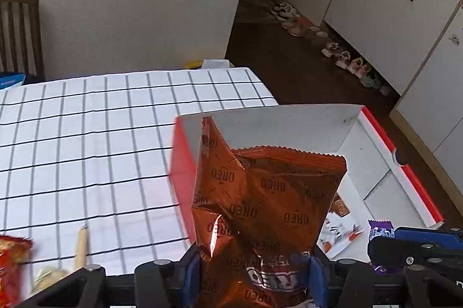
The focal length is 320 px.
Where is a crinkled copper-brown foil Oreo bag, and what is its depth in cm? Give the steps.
Position in the image: (261, 203)
Edges: (192, 213), (320, 229)
Span in pixels = √((320 - 192)² + (229 - 213)²) = 129 px
Physical span ≈ 5.4 cm
Depth = focal length × physical span / span in pixels = 320 × 5.4 / 129 = 13.4 cm
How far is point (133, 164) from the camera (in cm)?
40.5
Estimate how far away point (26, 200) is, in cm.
32.6
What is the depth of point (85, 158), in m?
0.39
